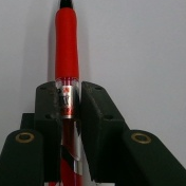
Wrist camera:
does point column 42, row 105 sit further than 0.06m away from the lens
(yes/no) Answer: Yes
From the camera's viewpoint, is point column 29, row 98 closer in than the red pen seen at column 66, row 48? (yes/no) Answer: No
Give me the depth of point column 163, row 135. Answer: Roughly 0.129m
